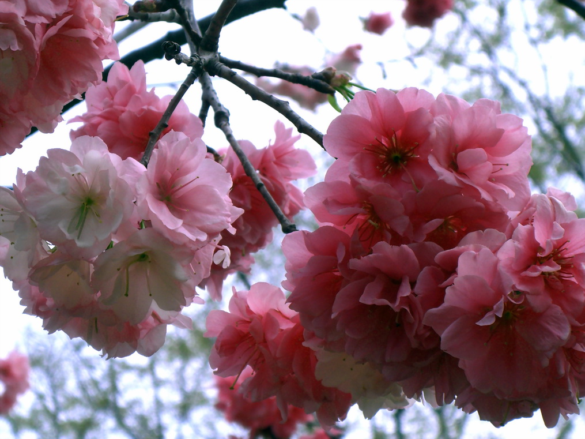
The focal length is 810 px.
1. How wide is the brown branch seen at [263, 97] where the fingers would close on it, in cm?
0.4 centimeters
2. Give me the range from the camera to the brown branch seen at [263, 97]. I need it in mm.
351 millimeters
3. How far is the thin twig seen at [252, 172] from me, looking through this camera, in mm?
360 millimeters
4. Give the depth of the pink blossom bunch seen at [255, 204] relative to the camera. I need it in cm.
40.2 centimeters
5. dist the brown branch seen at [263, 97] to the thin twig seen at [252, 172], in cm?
3.3 centimeters
